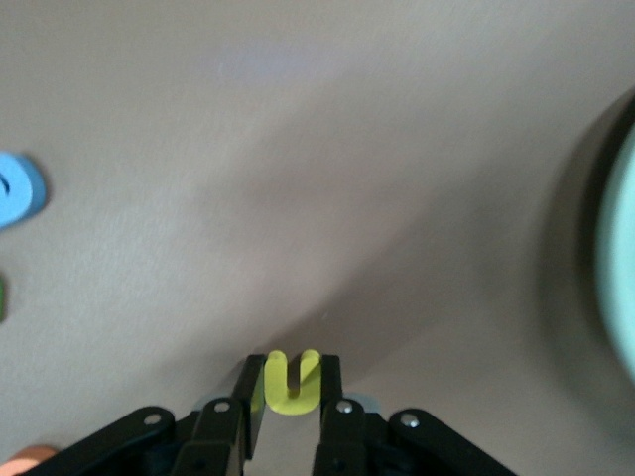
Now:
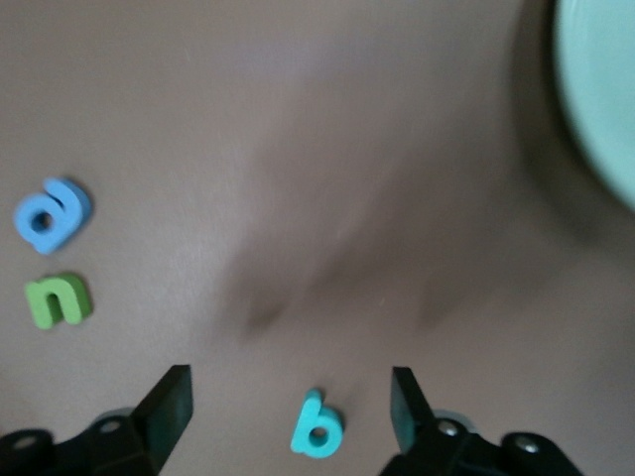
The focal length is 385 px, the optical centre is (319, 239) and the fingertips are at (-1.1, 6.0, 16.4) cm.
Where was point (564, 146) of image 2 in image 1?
[582, 289]
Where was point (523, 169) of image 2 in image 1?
[534, 301]
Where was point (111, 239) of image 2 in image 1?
[57, 243]
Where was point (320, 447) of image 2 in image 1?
out of view
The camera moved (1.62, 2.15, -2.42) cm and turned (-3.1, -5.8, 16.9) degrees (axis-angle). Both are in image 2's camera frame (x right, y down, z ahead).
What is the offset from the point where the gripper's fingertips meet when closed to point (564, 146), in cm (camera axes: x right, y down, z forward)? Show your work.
Same point in image 1: (582, 289)
Lens distortion: small
Corrected for the turn = (582, 289) rotated by (3.1, 5.8, -16.9) degrees = (644, 181)
Parallax in x = 644 - 564 = 80 px
Pixels from centre = 644 - 319 = 325 px
Depth = (focal length × move right - pixels from centre × move ahead) / parallax = (385 × 1.62 - 325 × (-2.42)) / 80 = (623.7 - (-786.5)) / 80 = 1410.2 / 80 = 17.6 cm
Right of the camera = (x - centre x) × depth / focal length = (564 - 319) × 17.6 / 385 = 11.2 cm
Down from the camera = (y - centre y) × depth / focal length = (146 - 239) × 17.6 / 385 = -4.3 cm
Offset = (right, down, depth) - fingertips = (11.2, -4.3, 17.6) - (-1.1, 6.0, 16.4) = (12.3, -10.3, 1.2) cm
If I closed now, would that point be between the fingertips? no
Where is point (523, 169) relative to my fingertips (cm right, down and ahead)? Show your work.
Same point in image 1: (534, 301)
Lens distortion: small
Corrected for the turn = (534, 301) rotated by (3.1, 5.8, -16.9) degrees = (594, 208)
Parallax in x = 594 - 523 = 71 px
Pixels from centre = 594 - 319 = 275 px
Depth = (focal length × move right - pixels from centre × move ahead) / parallax = (385 × 1.62 - 275 × (-2.42)) / 71 = (623.7 - (-665.5)) / 71 = 1289.2 / 71 = 18.2 cm
Right of the camera = (x - centre x) × depth / focal length = (523 - 319) × 18.2 / 385 = 9.6 cm
Down from the camera = (y - centre y) × depth / focal length = (169 - 239) × 18.2 / 385 = -3.3 cm
Offset = (right, down, depth) - fingertips = (9.6, -3.3, 18.2) - (-1.1, 6.0, 16.4) = (10.7, -9.3, 1.8) cm
If I closed now, would that point be between the fingertips? no
